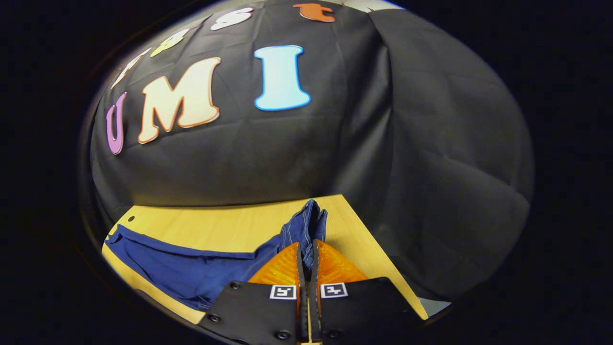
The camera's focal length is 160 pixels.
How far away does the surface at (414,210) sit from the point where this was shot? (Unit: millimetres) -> 550 mm
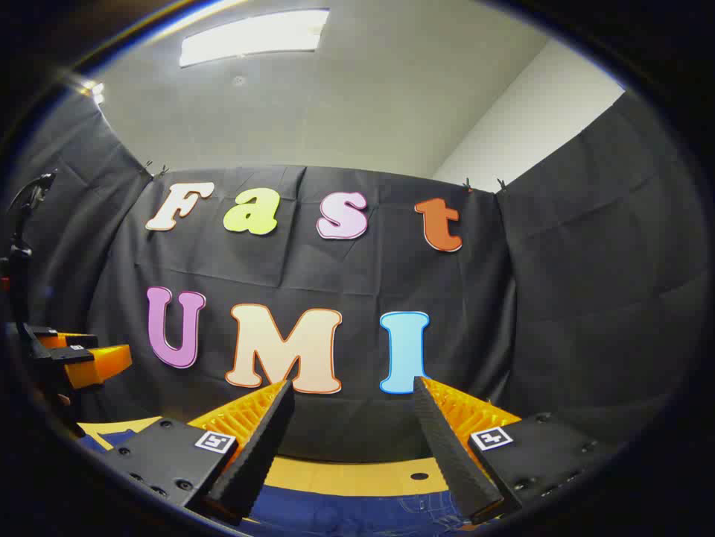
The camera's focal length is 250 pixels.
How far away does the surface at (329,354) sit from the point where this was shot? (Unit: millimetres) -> 668 mm
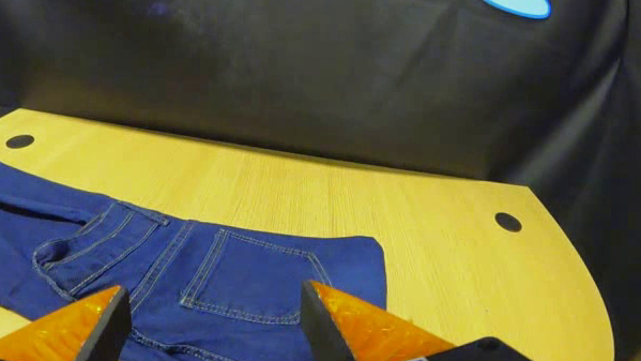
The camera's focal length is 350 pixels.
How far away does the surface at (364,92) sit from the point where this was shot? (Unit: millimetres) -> 518 mm
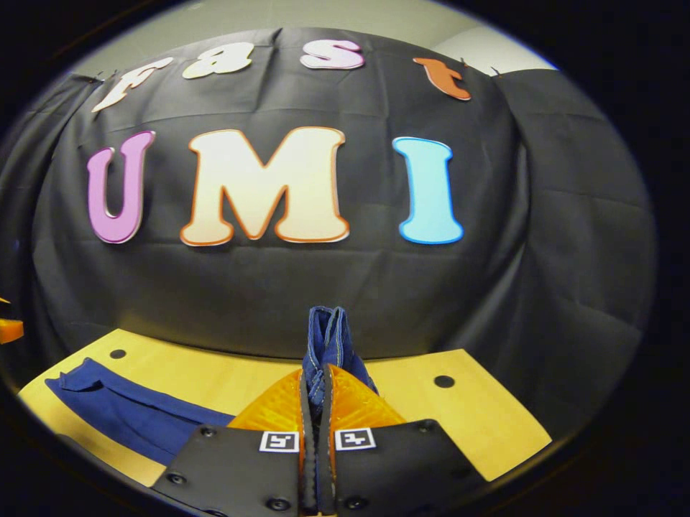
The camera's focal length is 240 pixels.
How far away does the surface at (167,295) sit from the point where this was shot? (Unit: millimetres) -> 418 mm
